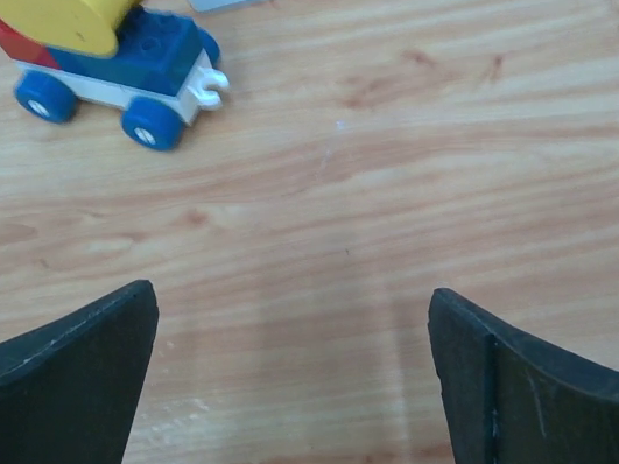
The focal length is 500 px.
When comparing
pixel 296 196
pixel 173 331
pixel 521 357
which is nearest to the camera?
pixel 521 357

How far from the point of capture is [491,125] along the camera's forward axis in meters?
0.239

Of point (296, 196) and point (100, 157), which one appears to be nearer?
point (296, 196)

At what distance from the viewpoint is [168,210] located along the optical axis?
23.7 centimetres

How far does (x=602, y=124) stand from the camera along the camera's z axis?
9.20 inches

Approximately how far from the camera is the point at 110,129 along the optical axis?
262mm

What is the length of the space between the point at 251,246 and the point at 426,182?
0.085 meters

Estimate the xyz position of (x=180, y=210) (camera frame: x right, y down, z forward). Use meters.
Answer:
(-0.061, -0.010, 0.237)

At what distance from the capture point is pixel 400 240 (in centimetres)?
21.9

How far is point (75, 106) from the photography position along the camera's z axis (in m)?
0.271

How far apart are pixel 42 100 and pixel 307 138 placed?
0.134 metres

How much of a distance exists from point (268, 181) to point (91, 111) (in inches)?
4.33

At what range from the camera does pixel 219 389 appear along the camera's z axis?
0.200 meters

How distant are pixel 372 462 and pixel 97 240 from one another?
156mm

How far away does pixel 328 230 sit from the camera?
0.736ft

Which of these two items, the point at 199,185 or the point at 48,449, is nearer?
the point at 48,449

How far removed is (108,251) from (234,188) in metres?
0.065

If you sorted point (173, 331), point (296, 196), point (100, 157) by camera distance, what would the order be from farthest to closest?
point (100, 157) → point (296, 196) → point (173, 331)

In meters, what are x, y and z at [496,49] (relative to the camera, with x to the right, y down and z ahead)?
(0.097, -0.095, 0.258)

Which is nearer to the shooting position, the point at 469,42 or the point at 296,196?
the point at 296,196

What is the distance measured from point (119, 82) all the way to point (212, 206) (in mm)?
73

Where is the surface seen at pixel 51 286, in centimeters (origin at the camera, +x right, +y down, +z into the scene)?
(-11.7, 2.5, 22.7)

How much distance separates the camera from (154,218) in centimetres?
23.6
